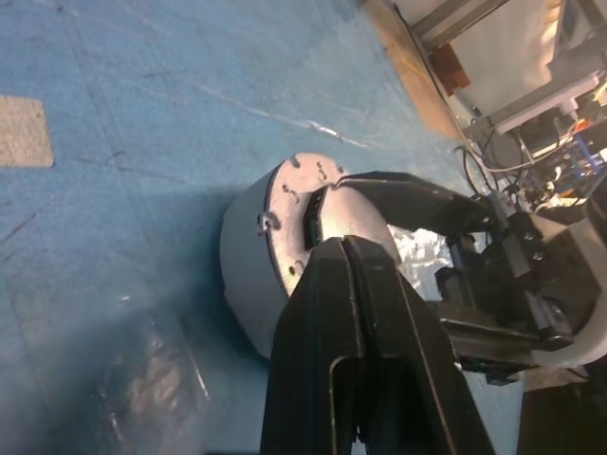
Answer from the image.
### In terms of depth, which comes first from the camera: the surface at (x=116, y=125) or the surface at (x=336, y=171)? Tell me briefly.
the surface at (x=116, y=125)

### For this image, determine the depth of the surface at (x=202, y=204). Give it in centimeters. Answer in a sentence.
I'd estimate 15.2 centimeters.

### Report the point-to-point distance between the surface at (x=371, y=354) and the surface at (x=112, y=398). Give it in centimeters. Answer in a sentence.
They're about 7.4 centimeters apart.

